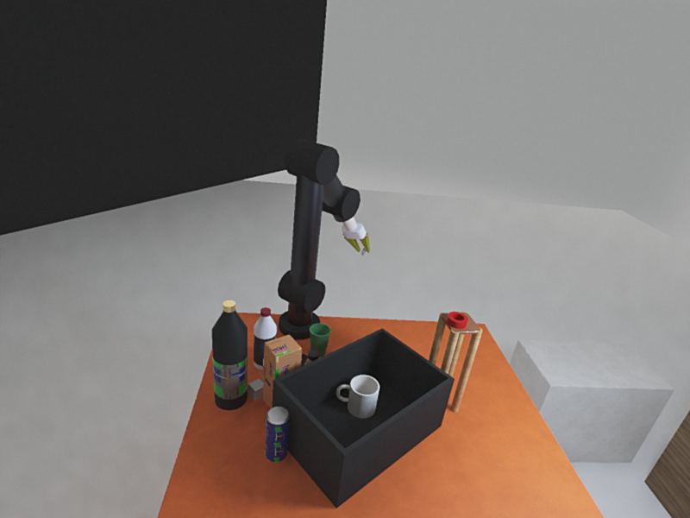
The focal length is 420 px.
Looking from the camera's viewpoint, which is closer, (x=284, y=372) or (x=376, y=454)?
(x=376, y=454)

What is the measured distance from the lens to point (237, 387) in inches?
43.73

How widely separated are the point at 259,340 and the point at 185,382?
4.049ft

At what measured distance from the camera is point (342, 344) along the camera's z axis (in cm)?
144.1

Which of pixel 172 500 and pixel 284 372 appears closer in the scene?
pixel 172 500

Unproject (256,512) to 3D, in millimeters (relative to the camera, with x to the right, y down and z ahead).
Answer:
(-188, 538, 901)

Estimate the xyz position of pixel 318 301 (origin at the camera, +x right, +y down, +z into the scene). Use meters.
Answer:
(-0.089, 0.144, 1.427)

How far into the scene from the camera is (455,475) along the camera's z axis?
103.2 centimetres

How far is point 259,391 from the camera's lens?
117.3 centimetres

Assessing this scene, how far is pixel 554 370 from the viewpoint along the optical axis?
1887 millimetres

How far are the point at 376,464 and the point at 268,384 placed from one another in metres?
0.34

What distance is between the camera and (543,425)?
3.962ft

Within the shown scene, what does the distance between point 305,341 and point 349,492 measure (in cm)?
56.7

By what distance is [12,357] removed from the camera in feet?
7.44

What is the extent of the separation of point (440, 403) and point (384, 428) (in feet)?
0.76

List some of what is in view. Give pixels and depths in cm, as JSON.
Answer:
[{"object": "cube", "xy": [255, 389], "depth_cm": 116.6}, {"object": "cup", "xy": [319, 340], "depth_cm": 132.7}, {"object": "bottle", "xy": [262, 336], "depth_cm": 123.3}]

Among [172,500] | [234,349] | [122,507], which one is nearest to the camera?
[172,500]

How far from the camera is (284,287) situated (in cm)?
139.8
